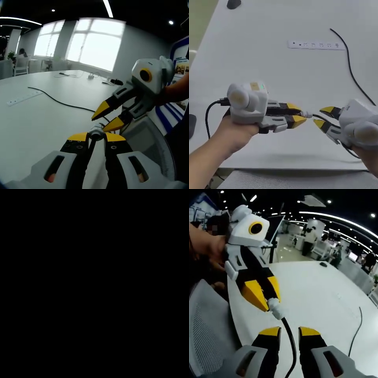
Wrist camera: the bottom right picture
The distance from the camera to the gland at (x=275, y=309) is 0.109 m.
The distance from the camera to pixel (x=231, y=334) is 0.209 m.
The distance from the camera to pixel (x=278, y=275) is 0.529 m.
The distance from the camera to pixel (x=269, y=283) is 0.134 m.
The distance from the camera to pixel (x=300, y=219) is 4.438 m.
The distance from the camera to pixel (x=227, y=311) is 0.270 m.
